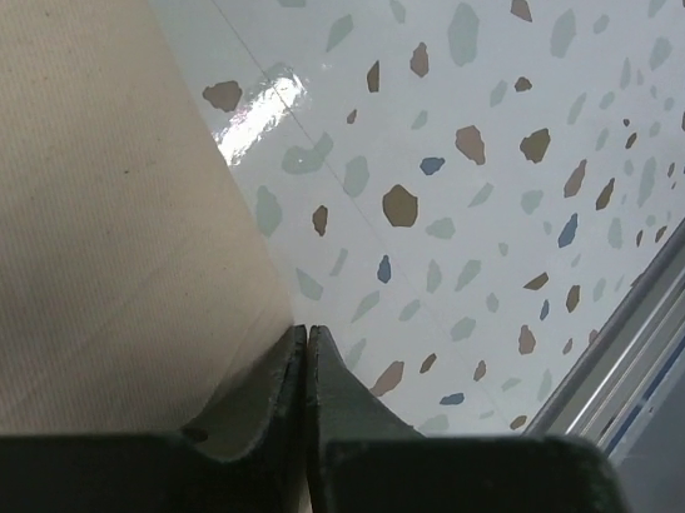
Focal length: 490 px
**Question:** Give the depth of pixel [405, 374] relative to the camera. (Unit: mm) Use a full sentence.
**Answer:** Pixel [405, 374] sits 211 mm from the camera.

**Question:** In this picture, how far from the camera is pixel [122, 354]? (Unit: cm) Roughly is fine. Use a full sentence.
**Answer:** The range from the camera to pixel [122, 354] is 13 cm.

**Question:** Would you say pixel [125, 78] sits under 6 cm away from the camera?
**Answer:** No

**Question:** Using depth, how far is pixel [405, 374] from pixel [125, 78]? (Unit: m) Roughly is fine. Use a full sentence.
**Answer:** Measured in 3D, the distance from pixel [405, 374] to pixel [125, 78] is 0.15 m.

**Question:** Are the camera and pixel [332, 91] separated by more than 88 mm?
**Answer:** Yes

